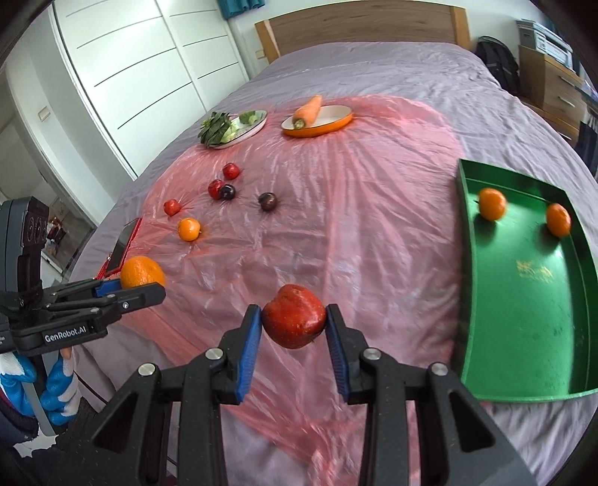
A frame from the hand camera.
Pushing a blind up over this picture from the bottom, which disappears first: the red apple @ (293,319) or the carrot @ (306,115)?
The red apple.
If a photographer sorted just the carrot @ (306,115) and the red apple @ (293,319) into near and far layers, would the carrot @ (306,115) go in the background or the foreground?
The background.
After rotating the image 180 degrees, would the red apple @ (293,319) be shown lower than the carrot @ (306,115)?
No.
